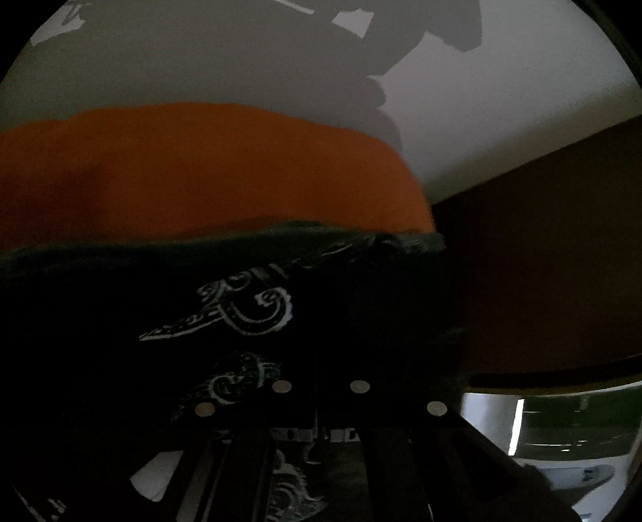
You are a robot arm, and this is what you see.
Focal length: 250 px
400 millimeters: is the spot at pixel <470, 213> farther than that from the camera?
Yes
the spot at pixel <274, 94> or the spot at pixel <475, 285> nearer to camera
It's the spot at pixel <274, 94>.
Along the camera's optical axis, how much farther is the spot at pixel <494, 207> than the spot at pixel <358, 128>?
By about 192 millimeters.
how far away is the spot at pixel <164, 87> from the camera in this shot
It's about 265 millimeters away.
